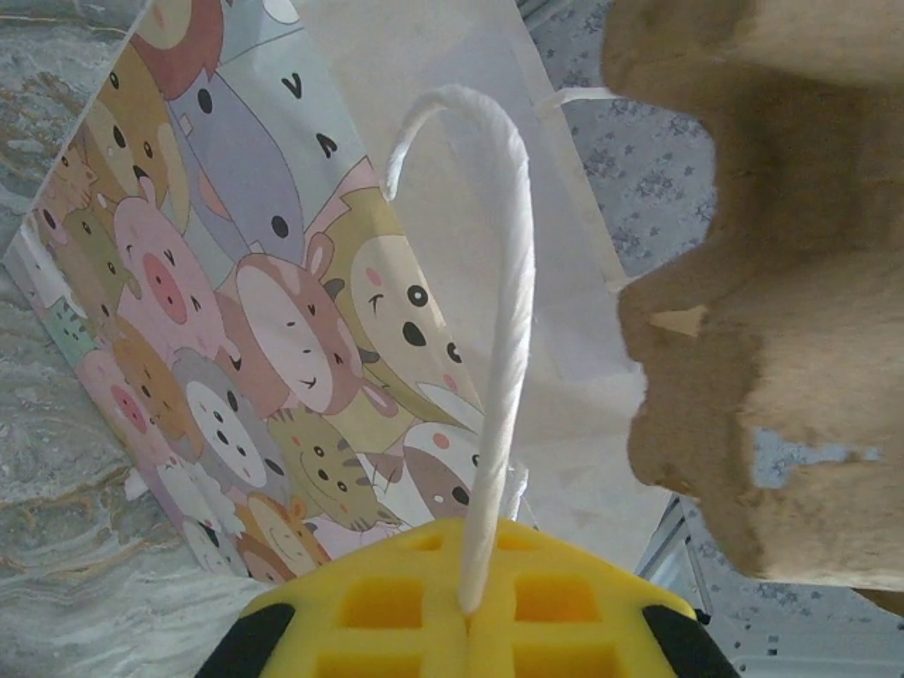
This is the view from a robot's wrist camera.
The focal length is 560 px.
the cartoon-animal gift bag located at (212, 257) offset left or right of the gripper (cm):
left by 8
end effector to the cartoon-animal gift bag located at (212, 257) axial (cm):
9
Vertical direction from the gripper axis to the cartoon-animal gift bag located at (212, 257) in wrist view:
up
